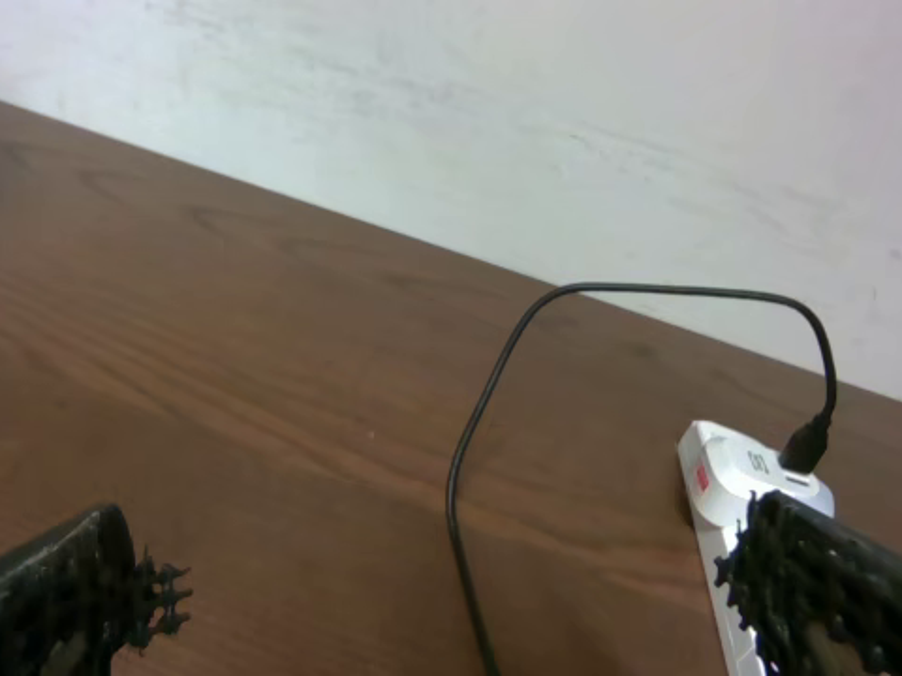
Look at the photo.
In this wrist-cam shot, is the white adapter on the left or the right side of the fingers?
right
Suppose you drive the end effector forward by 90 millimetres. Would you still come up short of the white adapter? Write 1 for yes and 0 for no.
1
